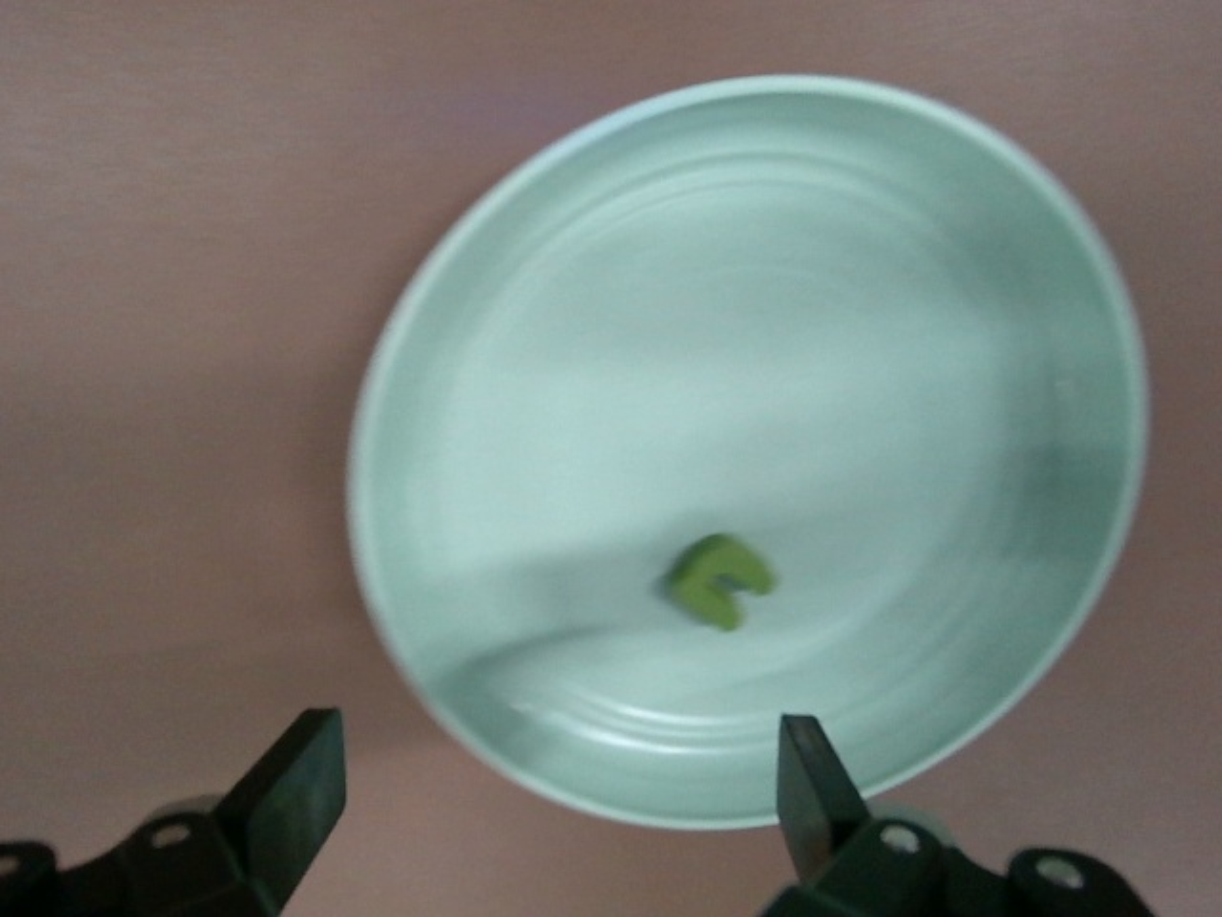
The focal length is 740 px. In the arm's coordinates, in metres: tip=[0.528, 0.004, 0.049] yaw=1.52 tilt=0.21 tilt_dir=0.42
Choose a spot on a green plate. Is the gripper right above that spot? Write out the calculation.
Green plate: pixel (799, 316)
Spot straight below the gripper: (559, 618)
Gap right in the picture ~ 0.064 m
Gap up in the picture ~ 0.084 m
Picture right, in the arm's axes = (cos(yaw), sin(yaw)) = (cos(1.52), sin(1.52)) = (0.051, 0.999)
Picture up, in the arm's axes = (-sin(yaw), cos(yaw)) = (-0.999, 0.051)
Move = gap right * picture right + gap up * picture up = 0.064 * (0.051, 0.999) + 0.084 * (-0.999, 0.051) = (-0.081, 0.068) m
Goal = tip + move = (0.528, 0.004) + (-0.081, 0.068) = (0.447, 0.072) m
Length of the move = sqrt((-0.081)**2 + 0.068**2) = 0.106 m
Lined up (within 0.02 m)? 0.106 >= 0.02, so no
